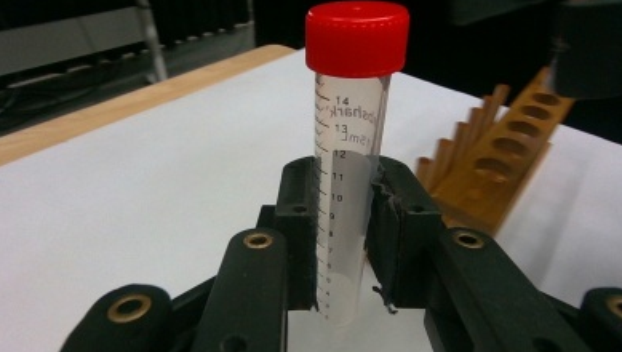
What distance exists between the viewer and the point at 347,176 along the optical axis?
3.08 inches

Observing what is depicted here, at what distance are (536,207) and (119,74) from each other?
6.857 ft

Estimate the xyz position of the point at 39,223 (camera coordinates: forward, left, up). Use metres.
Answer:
(0.271, 0.214, -0.037)

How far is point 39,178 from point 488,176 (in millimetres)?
365

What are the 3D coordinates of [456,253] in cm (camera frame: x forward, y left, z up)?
(6.6, -2.8, -1.5)

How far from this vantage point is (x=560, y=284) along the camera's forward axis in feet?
0.798

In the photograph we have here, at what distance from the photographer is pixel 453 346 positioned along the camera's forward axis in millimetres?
66

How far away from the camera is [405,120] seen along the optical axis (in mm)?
408

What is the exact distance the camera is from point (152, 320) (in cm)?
5.5

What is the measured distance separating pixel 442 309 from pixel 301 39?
1.383 metres

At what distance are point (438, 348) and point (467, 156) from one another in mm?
164

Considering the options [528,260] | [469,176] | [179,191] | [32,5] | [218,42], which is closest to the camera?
[469,176]

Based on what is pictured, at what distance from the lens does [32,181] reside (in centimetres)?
30.7

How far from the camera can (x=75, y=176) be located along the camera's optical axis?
314 millimetres

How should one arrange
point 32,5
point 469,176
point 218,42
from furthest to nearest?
point 218,42 → point 32,5 → point 469,176

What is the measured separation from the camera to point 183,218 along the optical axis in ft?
0.920

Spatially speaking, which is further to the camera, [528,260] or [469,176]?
[528,260]

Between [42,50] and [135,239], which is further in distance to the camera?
[42,50]

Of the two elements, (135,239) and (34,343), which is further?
(135,239)

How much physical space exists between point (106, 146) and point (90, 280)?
0.543 feet

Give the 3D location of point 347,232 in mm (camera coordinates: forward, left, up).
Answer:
(89, -9, -15)

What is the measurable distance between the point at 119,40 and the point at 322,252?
184.6 cm

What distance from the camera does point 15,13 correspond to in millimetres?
1445
